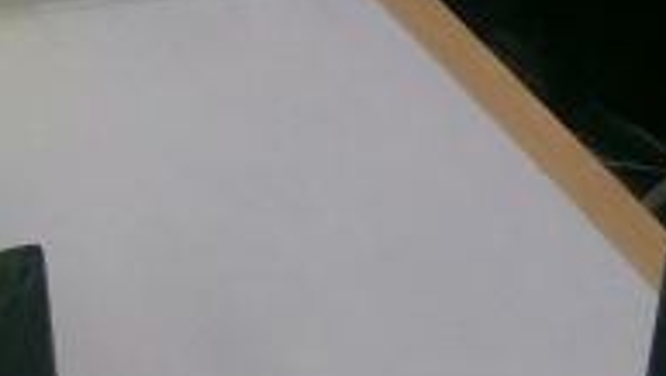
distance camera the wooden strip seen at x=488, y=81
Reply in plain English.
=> It's 19.3 inches away.
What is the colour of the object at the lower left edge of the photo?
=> Dark, greenish black
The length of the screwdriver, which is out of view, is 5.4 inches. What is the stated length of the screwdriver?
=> 5.4 inches
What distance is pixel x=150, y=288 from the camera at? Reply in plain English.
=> 9.7 inches, roughly.
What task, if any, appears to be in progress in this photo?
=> No clear task is apparent
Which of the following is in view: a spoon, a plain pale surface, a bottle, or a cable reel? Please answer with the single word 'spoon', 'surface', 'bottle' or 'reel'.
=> Surface
